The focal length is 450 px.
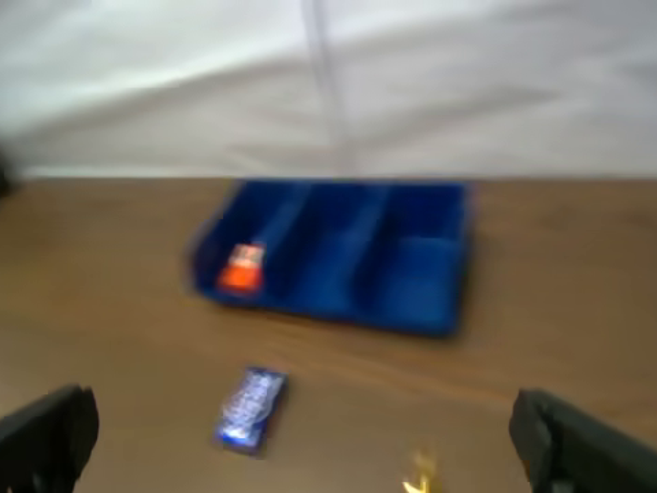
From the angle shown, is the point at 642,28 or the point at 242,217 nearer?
the point at 642,28

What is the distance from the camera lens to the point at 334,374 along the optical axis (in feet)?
1.431

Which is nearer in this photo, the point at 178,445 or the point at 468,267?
the point at 178,445

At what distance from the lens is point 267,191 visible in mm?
600

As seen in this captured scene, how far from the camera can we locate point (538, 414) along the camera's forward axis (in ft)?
0.303

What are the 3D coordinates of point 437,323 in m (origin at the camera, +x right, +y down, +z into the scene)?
(0.101, 0.072, 0.424)

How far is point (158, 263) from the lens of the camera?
62.9 centimetres

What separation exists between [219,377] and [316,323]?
11.6 cm

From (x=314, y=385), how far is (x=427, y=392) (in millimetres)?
106

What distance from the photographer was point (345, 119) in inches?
24.55

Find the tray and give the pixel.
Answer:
(420, 308)

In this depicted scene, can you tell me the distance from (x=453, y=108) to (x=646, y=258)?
26.7 centimetres

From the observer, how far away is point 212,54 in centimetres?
62.0

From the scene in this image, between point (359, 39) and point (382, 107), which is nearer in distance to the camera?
point (359, 39)

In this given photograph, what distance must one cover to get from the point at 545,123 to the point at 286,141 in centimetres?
35.0

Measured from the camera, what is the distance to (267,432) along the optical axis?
0.405 meters

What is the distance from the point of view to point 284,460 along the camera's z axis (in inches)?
15.05

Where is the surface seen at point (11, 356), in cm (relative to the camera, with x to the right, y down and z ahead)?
(-40.4, 14.1, 54.8)
